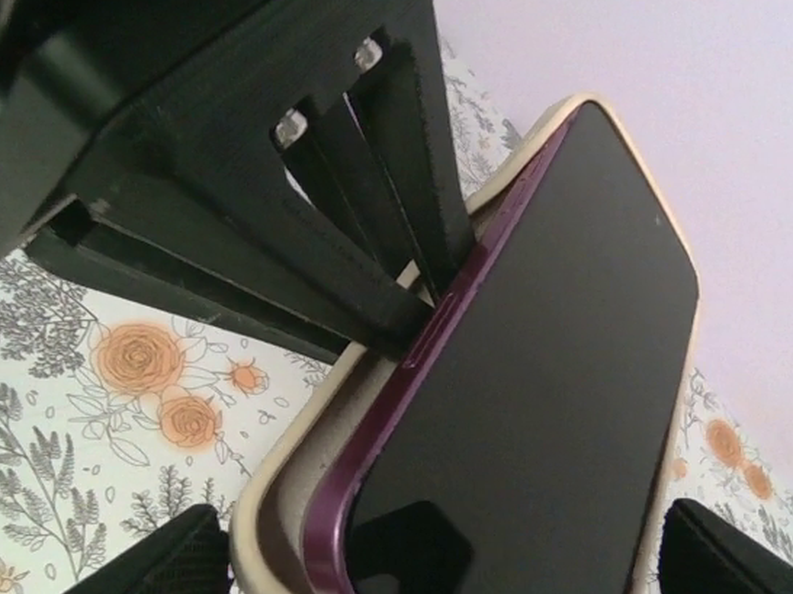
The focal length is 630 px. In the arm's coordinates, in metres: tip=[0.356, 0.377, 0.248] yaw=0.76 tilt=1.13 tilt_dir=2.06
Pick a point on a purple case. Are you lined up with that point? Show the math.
Purple case: at (330, 504)
Spot straight below the gripper: (451, 542)
Gap right in the picture ≈ -0.021 m
Gap up in the picture ≈ -0.001 m
Picture right, in the arm's axes = (cos(yaw), sin(yaw)) = (cos(0.76), sin(0.76)) = (0.725, 0.689)
Picture up, in the arm's axes = (-sin(yaw), cos(yaw)) = (-0.689, 0.725)
Move = gap right × picture right + gap up × picture up = -0.021 × (0.725, 0.689) + (-0.001) × (-0.689, 0.725) = (-0.015, -0.015) m
New position = tip + move = (0.356, 0.377) + (-0.015, -0.015) = (0.341, 0.362) m
Distance to move = √((-0.015)² + (-0.015)²) = 0.021 m
Lined up (within 0.02 m)? 0.021 ≥ 0.02, so no
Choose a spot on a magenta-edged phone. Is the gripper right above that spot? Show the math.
Magenta-edged phone: at (480, 504)
Spot straight below the gripper: (451, 542)
Gap right in the picture ≈ 0.005 m
Gap up in the picture ≈ 0.006 m
Picture right, in the arm's axes = (cos(yaw), sin(yaw)) = (cos(0.76), sin(0.76)) = (0.725, 0.689)
Picture up, in the arm's axes = (-sin(yaw), cos(yaw)) = (-0.689, 0.725)
Move = gap right × picture right + gap up × picture up = 0.005 × (0.725, 0.689) + 0.006 × (-0.689, 0.725) = (-0.001, 0.008) m
New position = tip + move = (0.356, 0.377) + (-0.001, 0.008) = (0.355, 0.385) m
Distance to move = √((-0.001)² + 0.008²) = 0.008 m
Lined up (within 0.02 m)? 0.008 < 0.02, so yes
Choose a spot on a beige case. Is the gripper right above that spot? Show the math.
Beige case: at (266, 525)
Spot straight below the gripper: (451, 542)
Gap right in the picture ≈ -0.027 m
Gap up in the picture ≈ -0.001 m
Picture right, in the arm's axes = (cos(yaw), sin(yaw)) = (cos(0.76), sin(0.76)) = (0.725, 0.689)
Picture up, in the arm's axes = (-sin(yaw), cos(yaw)) = (-0.689, 0.725)
Move = gap right × picture right + gap up × picture up = -0.027 × (0.725, 0.689) + (-0.001) × (-0.689, 0.725) = (-0.019, -0.019) m
New position = tip + move = (0.356, 0.377) + (-0.019, -0.019) = (0.337, 0.358) m
Distance to move = √((-0.019)² + (-0.019)²) = 0.027 m
Lined up (within 0.02 m)? 0.027 ≥ 0.02, so no
